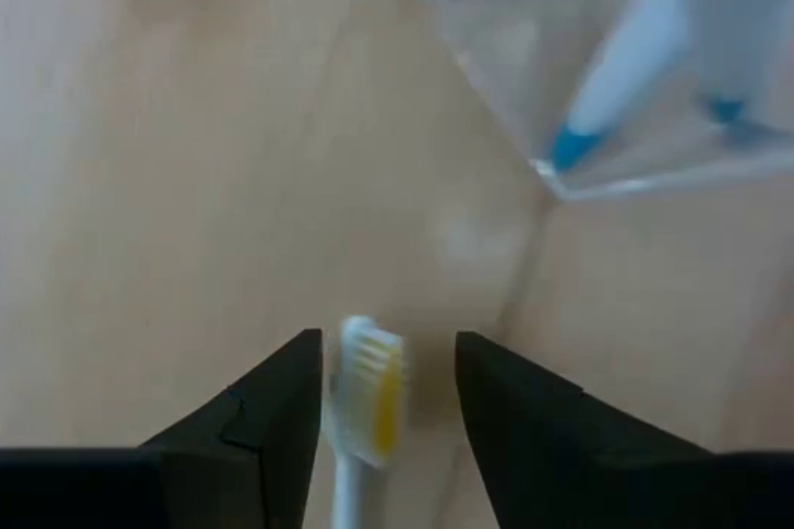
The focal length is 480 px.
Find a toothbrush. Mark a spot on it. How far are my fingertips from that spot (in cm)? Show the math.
Where the fingertips would meet: at (390, 349), depth: about 11.0 cm
Toothbrush: at (644, 45), depth: about 11.1 cm
Forward = object depth - fingertip depth = 11.1 - 11.0 = 0.1 cm
Right of the fingertips: about 5.9 cm
Down from the fingertips: about -7.0 cm
Distance = sqrt(forward^2 + right^2 + down^2) = sqrt(0.1^2 + 5.9^2 + (-7.0)^2) = 9.2 cm
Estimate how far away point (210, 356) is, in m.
0.116
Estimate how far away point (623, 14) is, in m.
0.110
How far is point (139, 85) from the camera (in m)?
0.113
